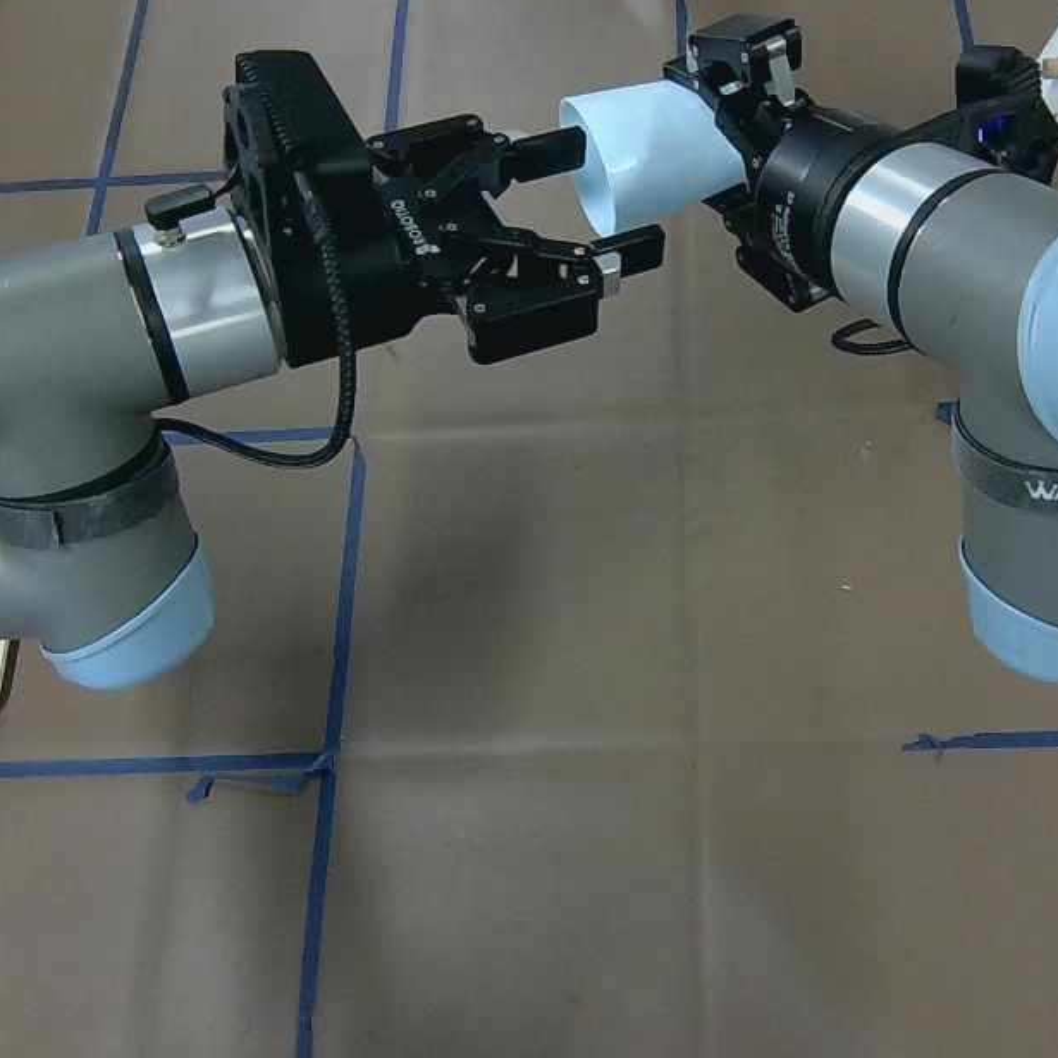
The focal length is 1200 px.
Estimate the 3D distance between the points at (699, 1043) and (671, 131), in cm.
52.7
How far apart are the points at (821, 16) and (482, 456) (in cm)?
48.9
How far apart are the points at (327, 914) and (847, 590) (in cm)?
39.7
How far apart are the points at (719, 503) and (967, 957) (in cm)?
33.0
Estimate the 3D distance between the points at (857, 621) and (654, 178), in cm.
36.8
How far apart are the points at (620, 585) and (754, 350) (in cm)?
20.8
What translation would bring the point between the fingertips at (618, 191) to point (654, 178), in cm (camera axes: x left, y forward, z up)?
-1.7, 0.7, 0.8
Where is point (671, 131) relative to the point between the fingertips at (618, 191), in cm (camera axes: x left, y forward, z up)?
-2.6, 0.5, 3.1
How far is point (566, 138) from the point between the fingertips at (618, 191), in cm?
4.5
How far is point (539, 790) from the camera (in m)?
0.779
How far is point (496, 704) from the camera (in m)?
0.802
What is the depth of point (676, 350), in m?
0.907
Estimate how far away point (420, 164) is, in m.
0.586
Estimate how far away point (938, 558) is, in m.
0.832
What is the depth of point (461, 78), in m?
1.031
